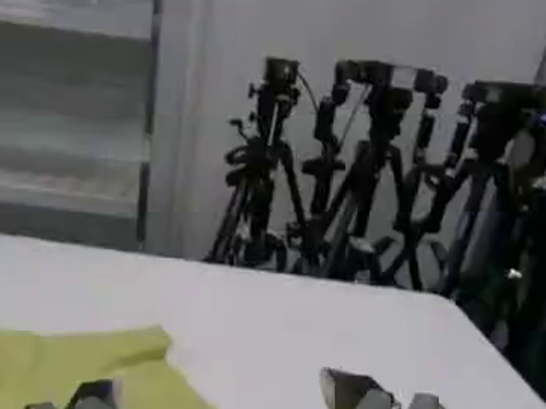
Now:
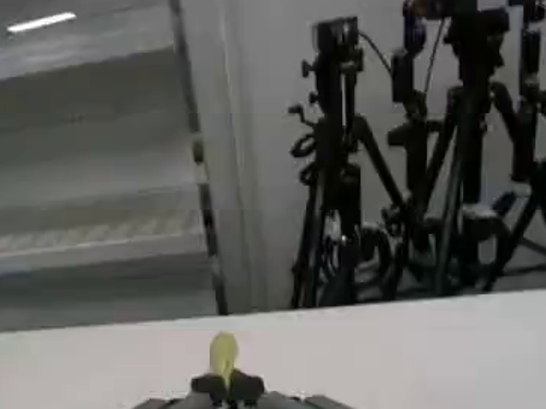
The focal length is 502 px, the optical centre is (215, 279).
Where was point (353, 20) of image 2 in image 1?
[295, 64]
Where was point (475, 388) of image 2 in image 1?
[298, 324]
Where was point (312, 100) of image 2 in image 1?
[252, 118]
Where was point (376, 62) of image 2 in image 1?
[308, 103]
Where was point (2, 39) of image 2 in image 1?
out of view
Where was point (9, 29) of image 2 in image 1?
out of view
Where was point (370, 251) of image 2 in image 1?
[269, 255]
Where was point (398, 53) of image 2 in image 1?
[325, 100]
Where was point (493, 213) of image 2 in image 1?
[373, 250]
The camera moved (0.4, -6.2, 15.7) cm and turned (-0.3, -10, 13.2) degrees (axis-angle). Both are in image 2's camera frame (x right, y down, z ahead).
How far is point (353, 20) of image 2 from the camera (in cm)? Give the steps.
In image 1: (295, 64)
Lens distortion: small
With the camera's turn undone = (295, 64) rotated by (0.3, 10, -13.2) degrees = (333, 30)
Shift in x = 333 - 353 = -20 px
Pixels from centre = 333 - 215 = 118 px
Depth = (focal length * move right - pixels from centre * move ahead) / shift = (502 * 0.4 - 118 * 15.7) / (-20) = (200.8 - 1852.6) / (-20) = -1651.8 / (-20) = 82.6 cm
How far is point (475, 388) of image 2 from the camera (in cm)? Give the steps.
In image 1: (298, 324)
Lens distortion: small
With the camera's turn undone = (298, 324) rotated by (0.3, 10, -13.2) degrees = (399, 292)
Shift in y = 292 - 388 = -96 px
Pixels from centre = 292 - 279 = 13 px
Depth = (focal length * move down - pixels from centre * move ahead) / shift = (502 * (-6.2) - 13 * 15.7) / (-96) = (-3112.4 - 204.1) / (-96) = -3316.5 / (-96) = 34.5 cm
